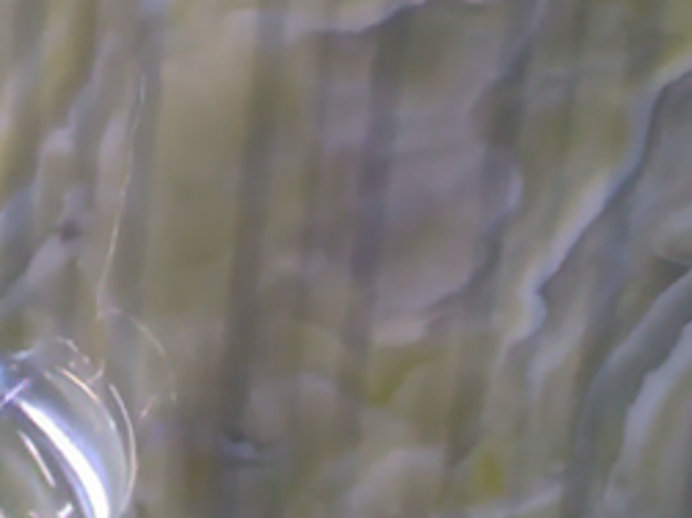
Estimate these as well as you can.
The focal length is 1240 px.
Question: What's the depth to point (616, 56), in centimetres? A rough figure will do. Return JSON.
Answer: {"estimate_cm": 40}

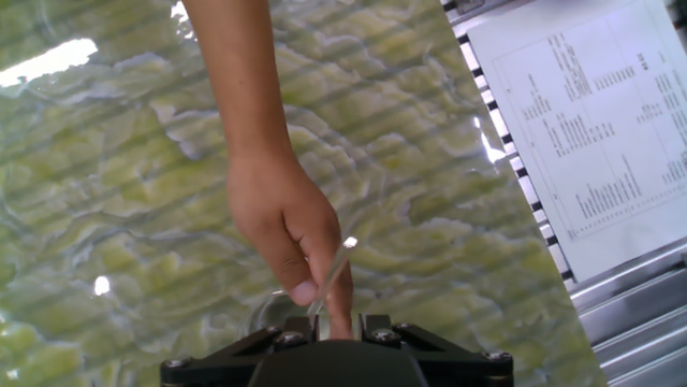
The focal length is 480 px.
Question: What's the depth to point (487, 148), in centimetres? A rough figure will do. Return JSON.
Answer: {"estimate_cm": 53}

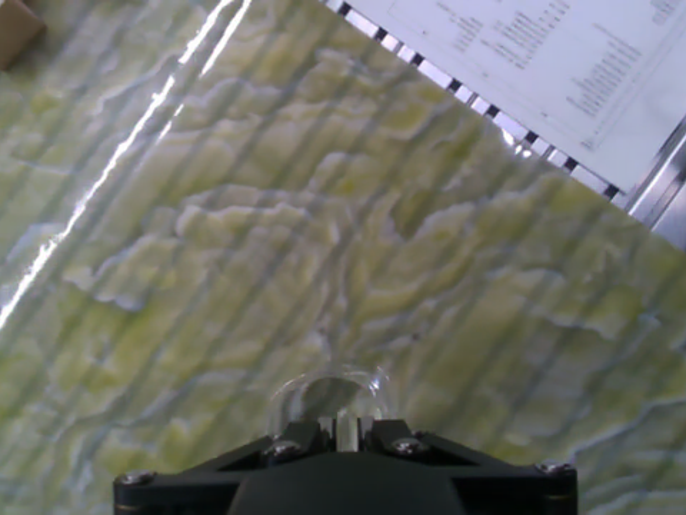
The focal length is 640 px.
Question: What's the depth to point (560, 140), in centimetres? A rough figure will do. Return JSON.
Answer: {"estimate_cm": 54}

